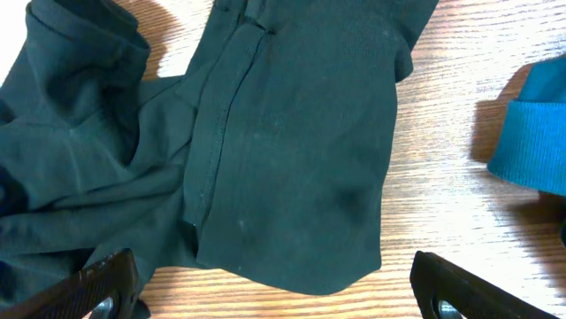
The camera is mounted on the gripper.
How far is the dark garment at <210, 168> from my fingertips?
It measures 11.1 centimetres.
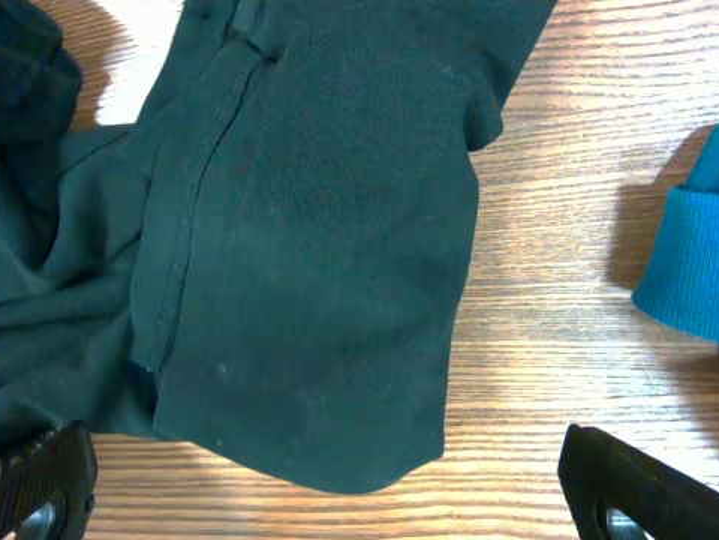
How far is the dark garment at <179, 276> from my fingertips?
It measures 12.4 centimetres.
